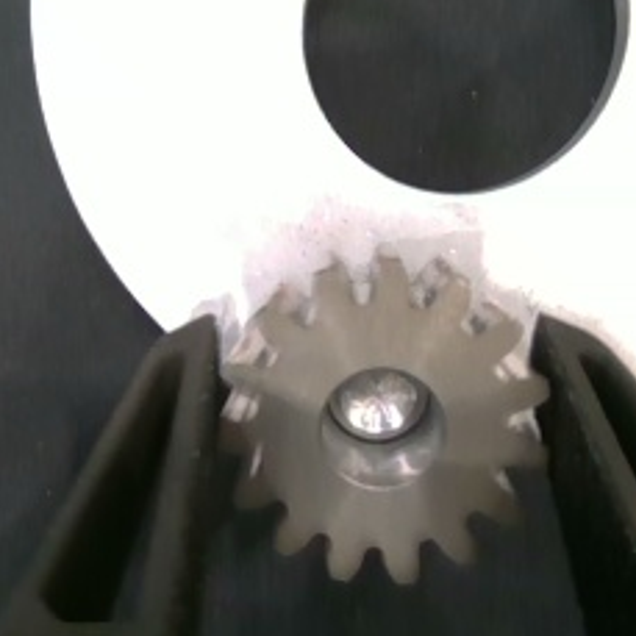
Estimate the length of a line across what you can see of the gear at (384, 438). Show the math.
True size ≈ 3.9 cm
Edge pixels: (384, 259), (384, 562)
Size in the image = 562 − 259 = 303 px
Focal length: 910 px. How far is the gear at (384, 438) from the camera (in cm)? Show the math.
Depth = focal length × true size / size in the image = 910 × 3.9 / 303 = 11.7 cm
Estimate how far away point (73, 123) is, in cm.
14.5
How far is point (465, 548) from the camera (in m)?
0.12
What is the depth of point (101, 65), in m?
0.14
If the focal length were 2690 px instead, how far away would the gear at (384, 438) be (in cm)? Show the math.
Depth = focal length × true size / size in the image = 2690 × 3.9 / 303 = 34.6 cm
